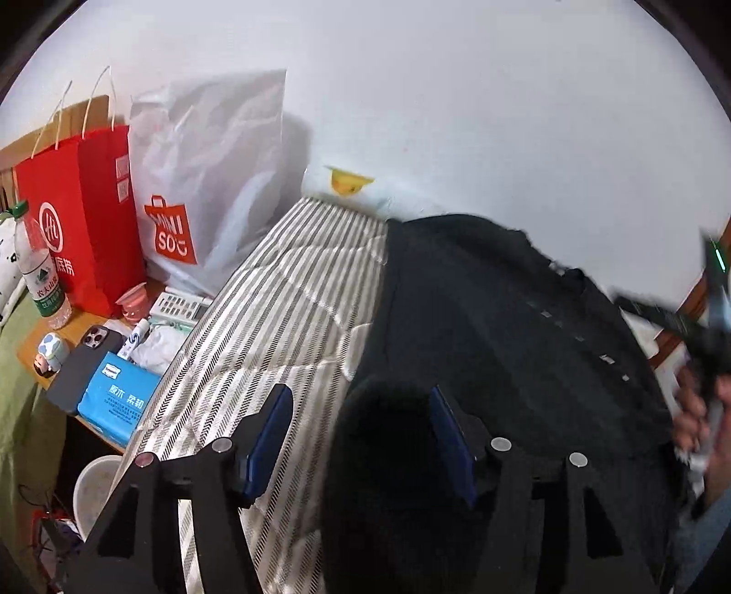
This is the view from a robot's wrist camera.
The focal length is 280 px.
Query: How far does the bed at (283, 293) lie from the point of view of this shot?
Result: The camera is 220 mm from the bed at (283, 293).
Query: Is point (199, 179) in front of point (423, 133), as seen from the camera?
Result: Yes
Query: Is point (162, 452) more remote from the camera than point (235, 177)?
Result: No
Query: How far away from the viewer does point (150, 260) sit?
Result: About 338 mm.
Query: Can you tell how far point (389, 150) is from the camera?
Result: Looks like 336 mm.
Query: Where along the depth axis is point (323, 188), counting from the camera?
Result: Close to 325 mm.
